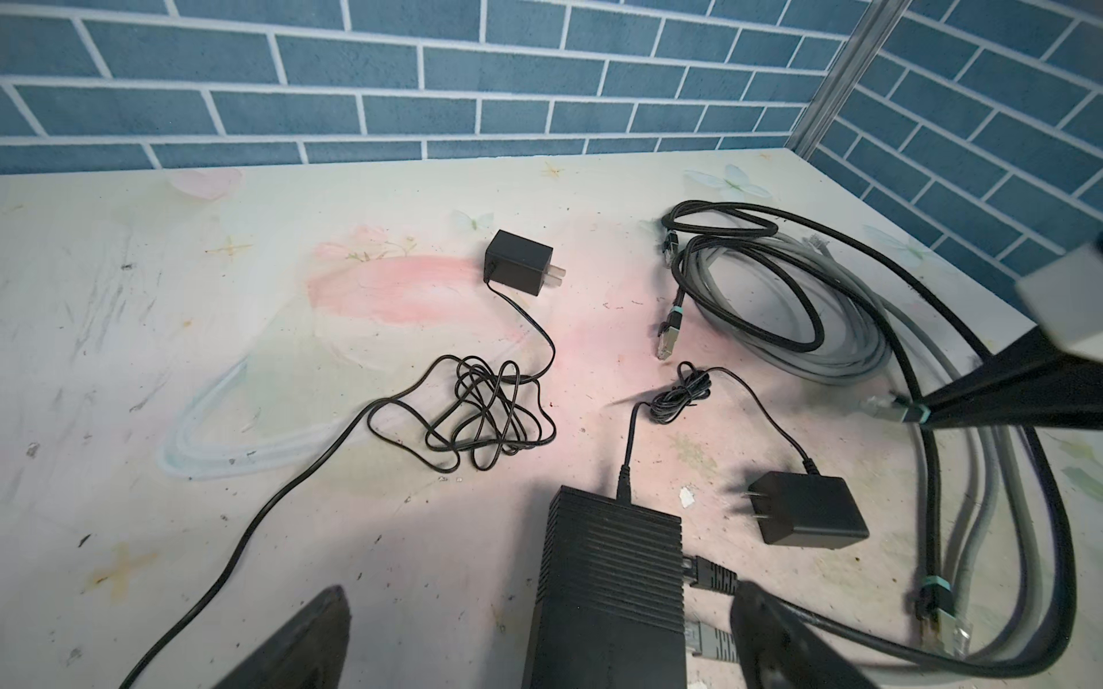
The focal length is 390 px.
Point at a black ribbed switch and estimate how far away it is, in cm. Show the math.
Pixel: (610, 572)
Endpoints: (538, 577), (682, 577)
Span in the image = 682 - 538 = 144 px
Real span ≈ 7.0 cm
Distance = focal length · real span / span in the image = 390 · 7.0 / 144 = 19.0 cm
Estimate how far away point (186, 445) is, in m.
0.210
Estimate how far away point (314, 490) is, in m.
0.207
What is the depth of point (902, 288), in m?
0.437
